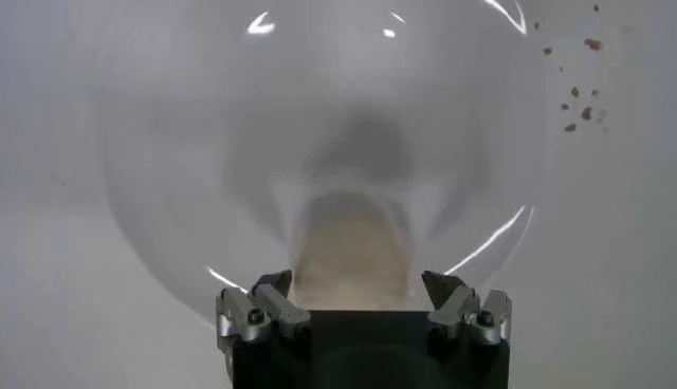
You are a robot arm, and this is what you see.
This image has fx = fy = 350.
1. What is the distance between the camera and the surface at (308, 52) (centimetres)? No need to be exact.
approx. 25 cm
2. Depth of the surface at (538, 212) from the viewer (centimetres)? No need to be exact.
approx. 28 cm
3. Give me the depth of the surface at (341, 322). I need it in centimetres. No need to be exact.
approx. 16 cm
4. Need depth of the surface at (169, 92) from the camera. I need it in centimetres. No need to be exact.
approx. 24 cm
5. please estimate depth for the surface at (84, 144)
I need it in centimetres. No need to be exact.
approx. 25 cm
